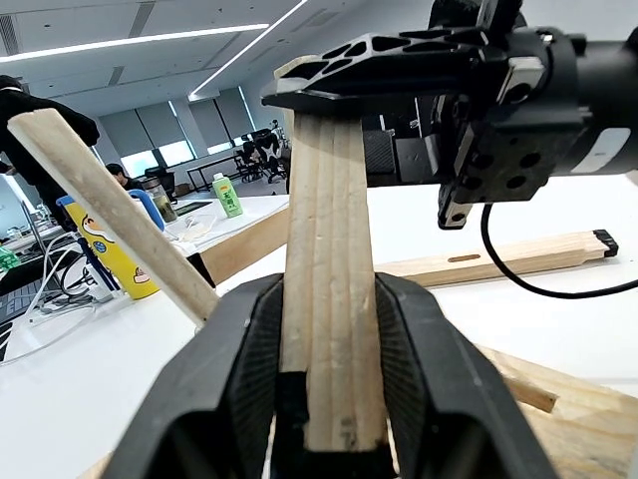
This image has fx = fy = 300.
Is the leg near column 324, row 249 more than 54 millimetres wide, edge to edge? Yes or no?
No.
